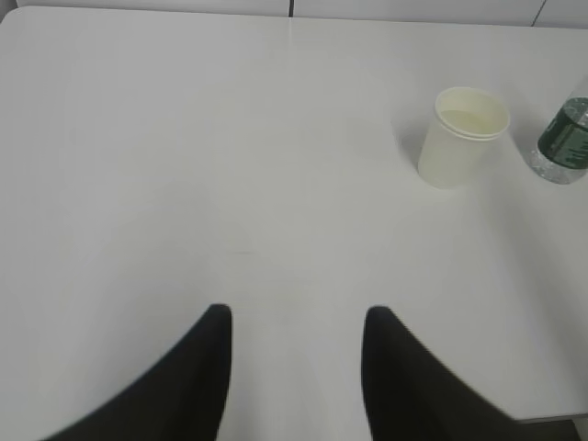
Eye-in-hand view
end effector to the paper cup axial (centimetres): 30.5
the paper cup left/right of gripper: right
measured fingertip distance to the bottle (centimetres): 44.8
